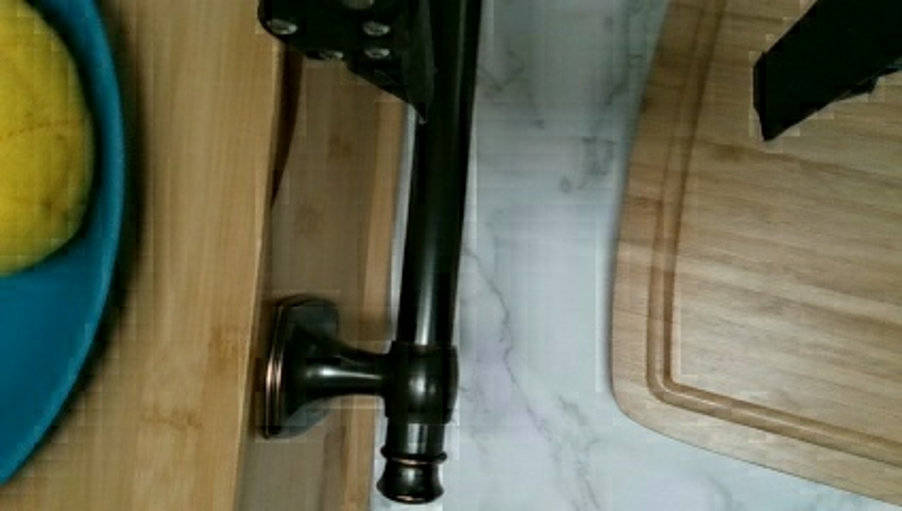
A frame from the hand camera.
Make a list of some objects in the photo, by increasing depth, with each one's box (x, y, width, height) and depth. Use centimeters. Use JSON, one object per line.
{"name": "yellow fruit", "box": [0, 0, 94, 277], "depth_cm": 17.6}
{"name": "blue bowl", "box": [0, 0, 126, 483], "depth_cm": 21.1}
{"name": "wooden cutting board", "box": [613, 0, 289, 502], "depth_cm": 27.5}

